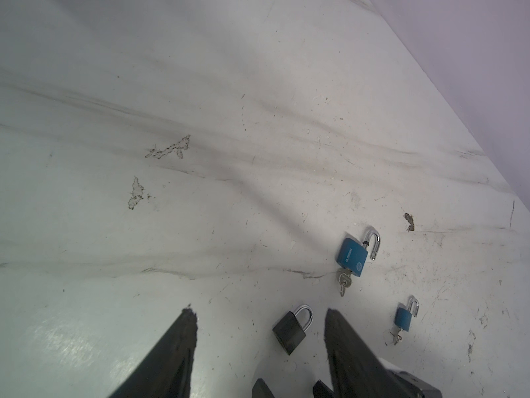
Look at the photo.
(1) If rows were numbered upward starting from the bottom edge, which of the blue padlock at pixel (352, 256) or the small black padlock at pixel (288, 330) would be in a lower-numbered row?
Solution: the small black padlock
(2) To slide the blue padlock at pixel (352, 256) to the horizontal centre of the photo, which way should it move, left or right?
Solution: left
